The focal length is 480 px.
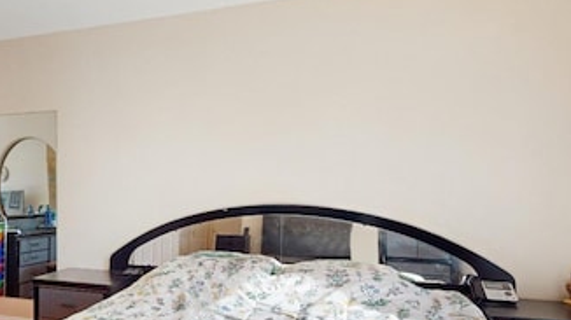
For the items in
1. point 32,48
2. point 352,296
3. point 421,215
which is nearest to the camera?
point 352,296

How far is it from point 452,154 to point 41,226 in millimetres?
3094

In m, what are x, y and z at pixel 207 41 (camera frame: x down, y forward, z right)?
(-0.84, 3.39, -0.57)

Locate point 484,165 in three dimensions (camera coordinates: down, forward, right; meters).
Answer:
(0.04, 3.03, 1.10)

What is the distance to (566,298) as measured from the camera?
9.58ft

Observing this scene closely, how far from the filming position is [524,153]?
9.84ft

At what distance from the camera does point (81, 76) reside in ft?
11.8

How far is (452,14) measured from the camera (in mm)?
3109

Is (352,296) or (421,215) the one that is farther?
(421,215)

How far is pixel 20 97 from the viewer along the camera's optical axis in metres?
3.71

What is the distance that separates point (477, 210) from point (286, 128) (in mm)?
1220

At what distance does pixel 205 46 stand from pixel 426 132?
1559mm

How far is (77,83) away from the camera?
11.8ft

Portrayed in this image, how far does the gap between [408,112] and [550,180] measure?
32.5 inches

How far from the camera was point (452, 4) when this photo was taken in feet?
10.2

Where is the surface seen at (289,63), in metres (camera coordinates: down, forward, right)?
(-0.63, 3.28, 0.00)

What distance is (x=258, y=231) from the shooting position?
317 centimetres

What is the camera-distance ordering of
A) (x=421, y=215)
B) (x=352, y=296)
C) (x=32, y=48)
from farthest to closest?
(x=32, y=48) > (x=421, y=215) > (x=352, y=296)

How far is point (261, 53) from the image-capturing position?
10.9 ft

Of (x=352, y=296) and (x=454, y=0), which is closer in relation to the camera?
(x=352, y=296)

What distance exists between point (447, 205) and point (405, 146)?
0.42m

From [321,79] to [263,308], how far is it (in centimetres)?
155
